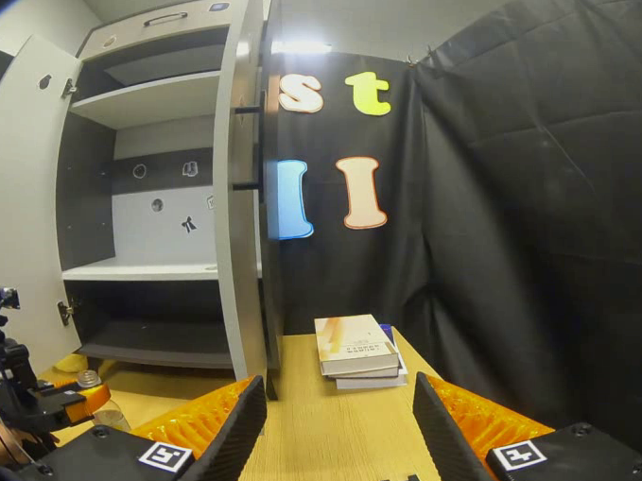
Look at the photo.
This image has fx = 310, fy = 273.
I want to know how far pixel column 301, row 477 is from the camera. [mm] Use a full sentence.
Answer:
The range from the camera to pixel column 301, row 477 is 368 millimetres.
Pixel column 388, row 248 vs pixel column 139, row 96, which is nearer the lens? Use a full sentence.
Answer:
Between pixel column 388, row 248 and pixel column 139, row 96, the lens is nearest to pixel column 139, row 96.
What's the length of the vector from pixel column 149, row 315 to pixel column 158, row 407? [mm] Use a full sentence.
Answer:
The Euclidean distance from pixel column 149, row 315 to pixel column 158, row 407 measures 348 millimetres.
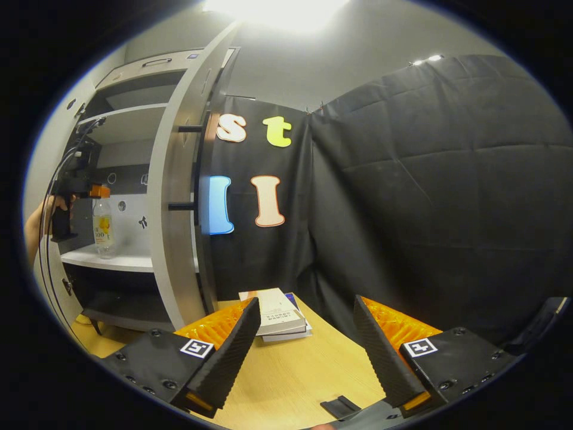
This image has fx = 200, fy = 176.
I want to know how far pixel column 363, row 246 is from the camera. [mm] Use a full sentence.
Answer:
The range from the camera to pixel column 363, row 246 is 849 millimetres.
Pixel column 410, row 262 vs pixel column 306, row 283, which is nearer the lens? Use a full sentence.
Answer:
Between pixel column 410, row 262 and pixel column 306, row 283, the lens is nearest to pixel column 410, row 262.
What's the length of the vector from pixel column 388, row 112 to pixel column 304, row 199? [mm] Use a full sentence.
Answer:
The Euclidean distance from pixel column 388, row 112 to pixel column 304, row 199 measures 772 millimetres.
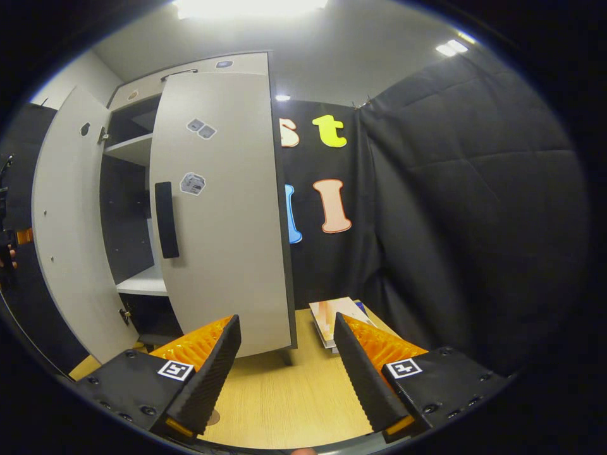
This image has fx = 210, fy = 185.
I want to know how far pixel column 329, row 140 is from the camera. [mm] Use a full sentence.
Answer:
The range from the camera to pixel column 329, row 140 is 1127 millimetres.
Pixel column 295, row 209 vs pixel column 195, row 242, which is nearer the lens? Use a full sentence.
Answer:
Between pixel column 295, row 209 and pixel column 195, row 242, the lens is nearest to pixel column 195, row 242.
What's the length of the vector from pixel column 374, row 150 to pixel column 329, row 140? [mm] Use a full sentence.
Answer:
The Euclidean distance from pixel column 374, row 150 to pixel column 329, row 140 measures 289 millimetres.
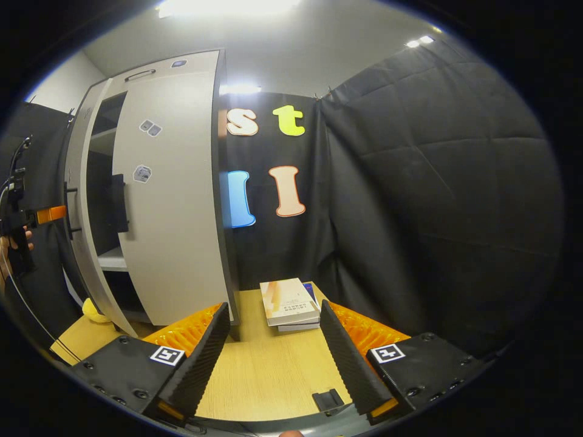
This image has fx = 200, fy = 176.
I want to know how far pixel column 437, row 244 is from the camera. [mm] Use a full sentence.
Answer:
The range from the camera to pixel column 437, row 244 is 588 millimetres.
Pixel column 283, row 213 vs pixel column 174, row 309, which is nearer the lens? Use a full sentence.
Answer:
Between pixel column 283, row 213 and pixel column 174, row 309, the lens is nearest to pixel column 174, row 309.
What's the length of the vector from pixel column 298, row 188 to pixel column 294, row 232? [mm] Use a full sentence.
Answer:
The Euclidean distance from pixel column 298, row 188 to pixel column 294, row 232 measures 294 millimetres.
